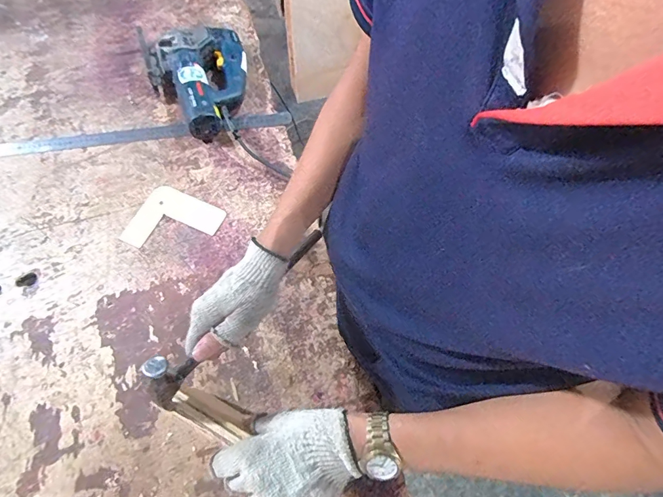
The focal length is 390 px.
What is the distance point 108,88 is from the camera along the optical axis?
2.516ft

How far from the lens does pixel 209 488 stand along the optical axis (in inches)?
20.01

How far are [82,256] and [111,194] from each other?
0.398ft

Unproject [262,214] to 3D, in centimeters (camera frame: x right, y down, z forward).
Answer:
(-12.0, -5.9, 67.7)

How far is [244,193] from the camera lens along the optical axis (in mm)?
692

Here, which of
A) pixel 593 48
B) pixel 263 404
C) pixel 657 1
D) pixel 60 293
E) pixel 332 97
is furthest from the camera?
pixel 60 293

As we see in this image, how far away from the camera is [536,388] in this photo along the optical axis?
348 mm

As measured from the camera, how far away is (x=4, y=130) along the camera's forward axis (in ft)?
2.318

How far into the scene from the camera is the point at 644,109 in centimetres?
13.2

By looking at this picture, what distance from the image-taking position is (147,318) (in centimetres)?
59.8

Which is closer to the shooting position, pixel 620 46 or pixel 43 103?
pixel 620 46

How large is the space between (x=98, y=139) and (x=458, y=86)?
714 mm

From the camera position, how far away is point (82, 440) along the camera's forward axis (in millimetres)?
524

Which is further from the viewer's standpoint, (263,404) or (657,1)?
(263,404)

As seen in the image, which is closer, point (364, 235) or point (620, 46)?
point (620, 46)

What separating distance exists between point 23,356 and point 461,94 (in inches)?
26.82

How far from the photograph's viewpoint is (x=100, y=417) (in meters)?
0.537

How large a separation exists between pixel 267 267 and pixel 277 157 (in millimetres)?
363

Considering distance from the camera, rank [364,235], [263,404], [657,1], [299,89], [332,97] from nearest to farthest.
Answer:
[657,1] < [364,235] < [332,97] < [263,404] < [299,89]

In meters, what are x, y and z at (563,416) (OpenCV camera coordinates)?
(0.184, 0.134, 0.316)

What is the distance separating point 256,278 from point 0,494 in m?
0.465

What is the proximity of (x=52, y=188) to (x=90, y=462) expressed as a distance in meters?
0.465

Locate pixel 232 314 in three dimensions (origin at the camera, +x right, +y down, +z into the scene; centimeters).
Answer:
(-10.2, 6.8, 39.8)
